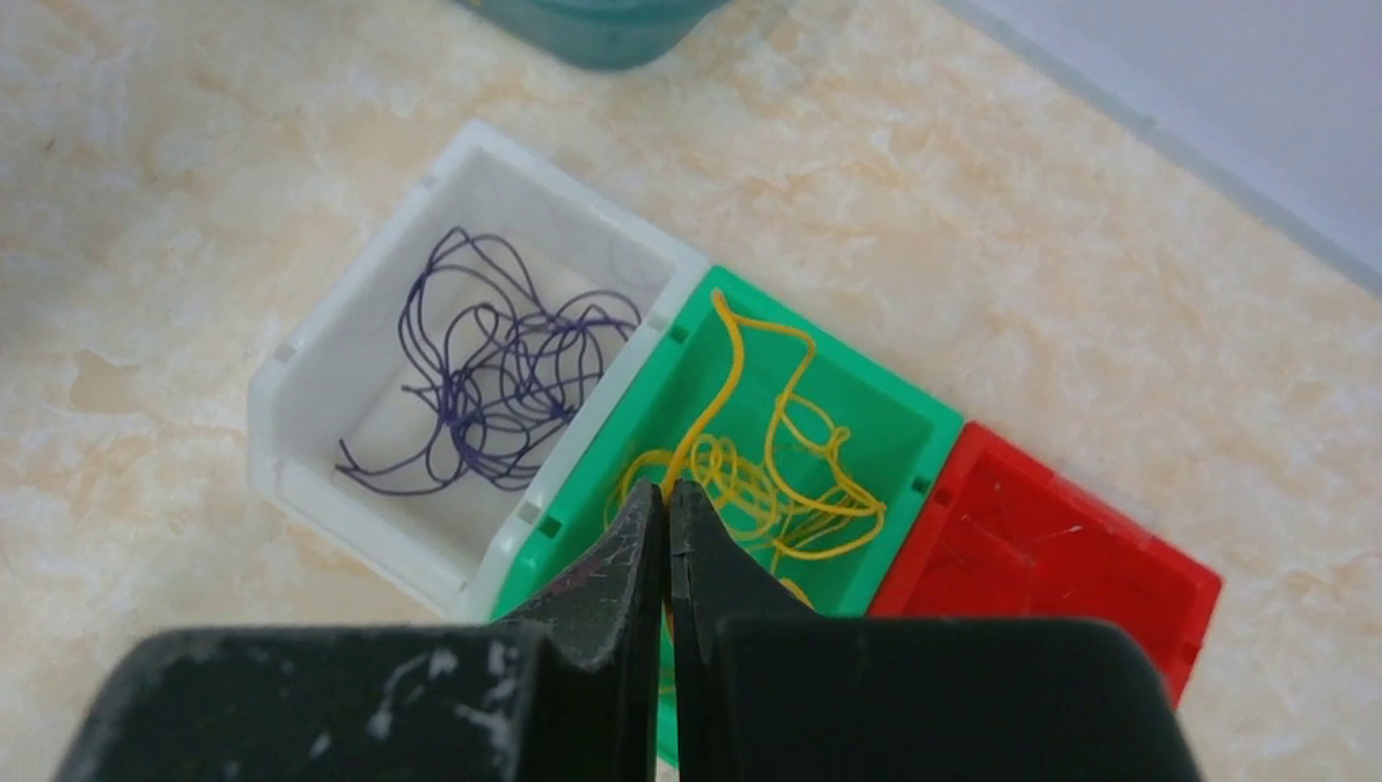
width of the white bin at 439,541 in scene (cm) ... 11.7
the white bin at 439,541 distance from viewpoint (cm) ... 31.6
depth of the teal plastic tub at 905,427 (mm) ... 294
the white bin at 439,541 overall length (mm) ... 179
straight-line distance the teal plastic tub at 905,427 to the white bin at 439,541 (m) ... 0.211
